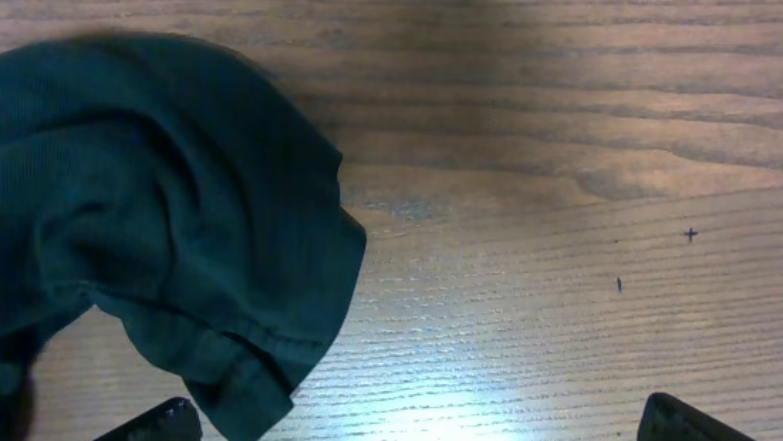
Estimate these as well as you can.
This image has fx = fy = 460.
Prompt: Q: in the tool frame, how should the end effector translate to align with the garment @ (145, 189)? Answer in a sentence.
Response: 9.2 cm left and 2.2 cm up should do it.

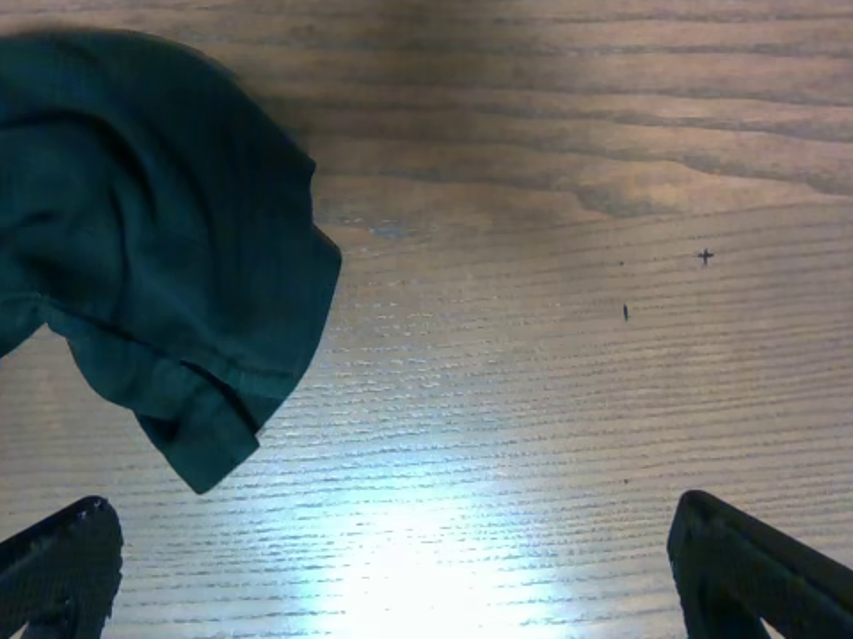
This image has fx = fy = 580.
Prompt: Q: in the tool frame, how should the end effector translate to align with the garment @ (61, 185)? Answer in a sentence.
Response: 9.9 cm left and 3.1 cm up should do it.

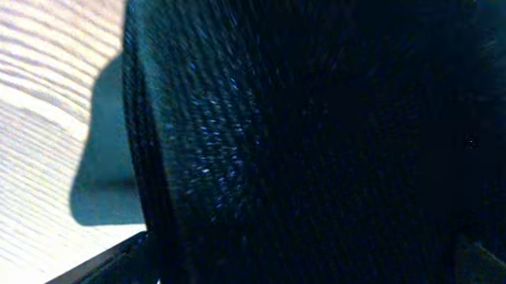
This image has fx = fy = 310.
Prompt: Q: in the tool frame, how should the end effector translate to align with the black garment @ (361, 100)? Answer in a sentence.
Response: 2.0 cm right and 4.0 cm up should do it.

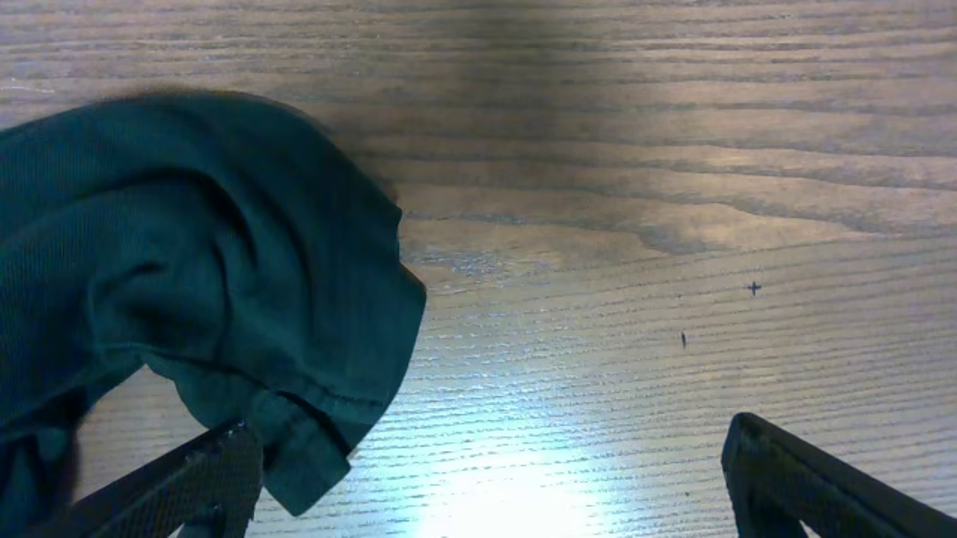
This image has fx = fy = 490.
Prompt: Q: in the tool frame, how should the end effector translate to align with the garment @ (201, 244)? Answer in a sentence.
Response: 9.7 cm left and 0.6 cm up should do it.

